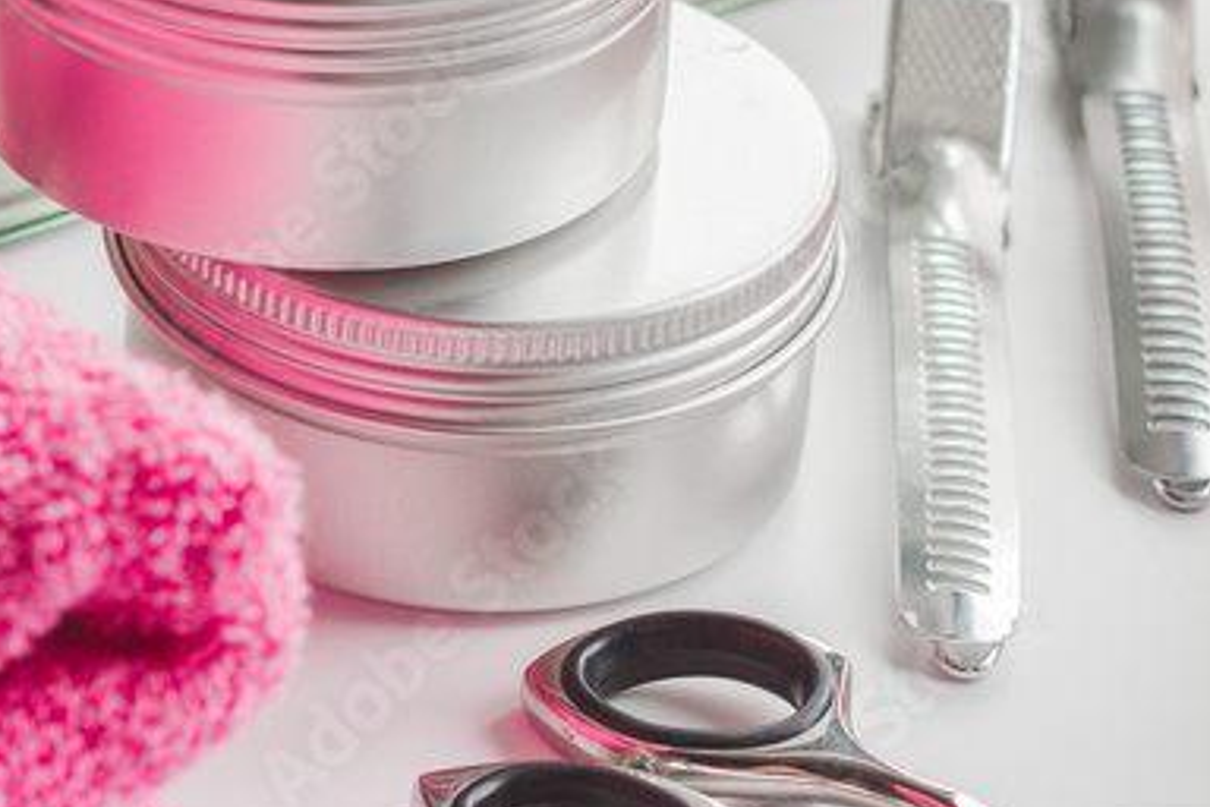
(1) how long is the silver jar lid near (556, 291)
I need it in centimetres.
Solution: 6.4 centimeters, roughly.
(2) depth of the silver jar lid near (556, 291)
I need it in centimetres.
Solution: It's about 35.1 centimeters away.
